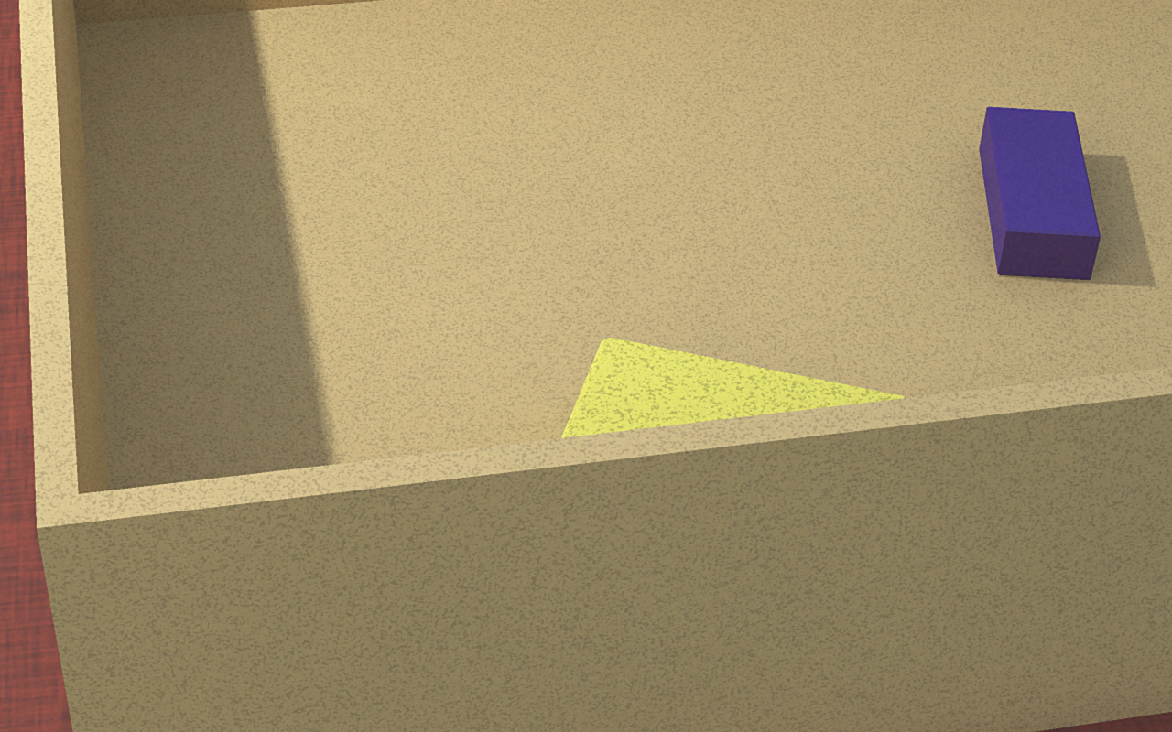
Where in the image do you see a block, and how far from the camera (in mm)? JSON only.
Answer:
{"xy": [1038, 194], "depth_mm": 749}

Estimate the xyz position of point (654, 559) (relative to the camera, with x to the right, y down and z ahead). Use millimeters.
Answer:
(16, 46, 525)

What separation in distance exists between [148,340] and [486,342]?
0.351ft

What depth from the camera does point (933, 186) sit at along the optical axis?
0.784 m

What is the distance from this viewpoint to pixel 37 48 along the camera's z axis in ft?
2.033

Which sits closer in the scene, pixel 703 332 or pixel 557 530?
pixel 557 530

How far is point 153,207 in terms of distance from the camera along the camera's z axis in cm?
75.9

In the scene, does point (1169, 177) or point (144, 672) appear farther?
point (1169, 177)

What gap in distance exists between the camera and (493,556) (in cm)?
51.3

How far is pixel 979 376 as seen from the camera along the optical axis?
0.707 meters

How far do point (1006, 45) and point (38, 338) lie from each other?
455 millimetres

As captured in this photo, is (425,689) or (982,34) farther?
(982,34)

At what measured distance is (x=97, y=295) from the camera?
2.371 ft

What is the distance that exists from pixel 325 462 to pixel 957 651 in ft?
0.665

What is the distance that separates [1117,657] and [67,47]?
0.383 meters

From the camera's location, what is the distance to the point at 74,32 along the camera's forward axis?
815mm

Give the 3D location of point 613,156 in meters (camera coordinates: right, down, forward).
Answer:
(0.010, -0.075, 0.791)

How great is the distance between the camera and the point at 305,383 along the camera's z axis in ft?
2.274
